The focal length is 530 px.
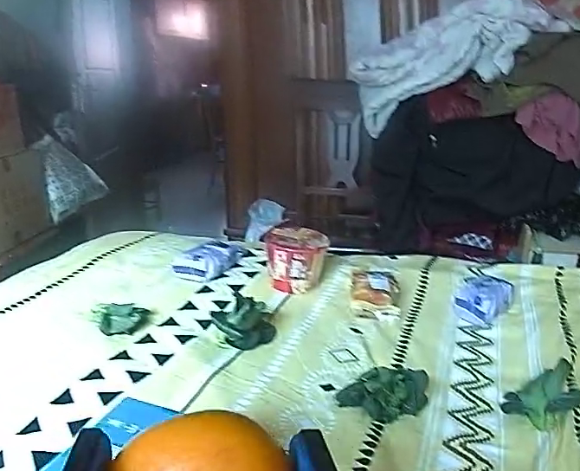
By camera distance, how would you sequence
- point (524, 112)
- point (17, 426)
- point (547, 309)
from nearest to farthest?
point (17, 426) < point (547, 309) < point (524, 112)

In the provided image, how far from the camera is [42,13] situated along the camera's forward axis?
2402 mm

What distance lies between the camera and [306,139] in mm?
2086

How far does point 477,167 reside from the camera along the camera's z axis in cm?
144.4

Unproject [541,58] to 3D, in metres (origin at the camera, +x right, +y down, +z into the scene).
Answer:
(0.741, -0.528, 1.366)

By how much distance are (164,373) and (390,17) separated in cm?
166.2

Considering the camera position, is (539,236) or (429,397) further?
(539,236)

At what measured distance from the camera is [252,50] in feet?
6.791

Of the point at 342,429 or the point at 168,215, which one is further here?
the point at 168,215

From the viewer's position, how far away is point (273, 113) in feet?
6.943

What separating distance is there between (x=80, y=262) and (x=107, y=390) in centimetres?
56.8

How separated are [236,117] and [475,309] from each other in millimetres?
1447

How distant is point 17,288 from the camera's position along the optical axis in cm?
102.6

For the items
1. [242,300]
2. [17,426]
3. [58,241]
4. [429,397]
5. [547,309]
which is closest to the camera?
[17,426]

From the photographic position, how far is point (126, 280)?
1.094 m

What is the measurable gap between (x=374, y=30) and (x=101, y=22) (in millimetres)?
1362

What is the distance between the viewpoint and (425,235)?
5.065 ft

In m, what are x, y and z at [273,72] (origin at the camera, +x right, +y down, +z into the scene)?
(-0.046, -0.655, 2.071)

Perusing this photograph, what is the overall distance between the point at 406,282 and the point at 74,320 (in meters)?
0.690

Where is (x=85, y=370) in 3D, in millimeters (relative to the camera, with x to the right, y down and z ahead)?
(-306, 201, 739)

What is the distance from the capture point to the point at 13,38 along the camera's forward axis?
216.2cm

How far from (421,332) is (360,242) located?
83.8 cm

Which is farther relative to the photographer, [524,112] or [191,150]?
[191,150]
